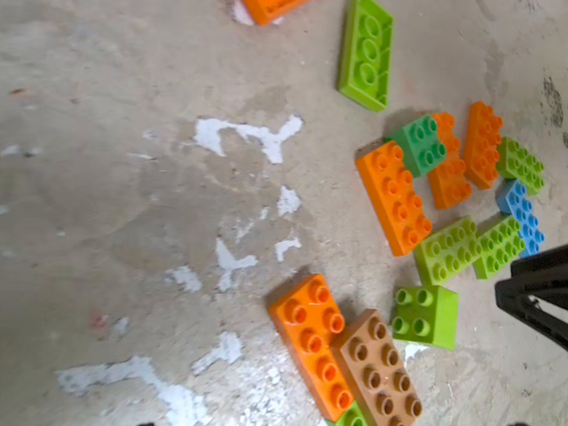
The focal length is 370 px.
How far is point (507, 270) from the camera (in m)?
0.33
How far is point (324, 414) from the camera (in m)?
0.19
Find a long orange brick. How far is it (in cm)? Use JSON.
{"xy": [304, 313], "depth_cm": 18.1}
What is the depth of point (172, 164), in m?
0.16
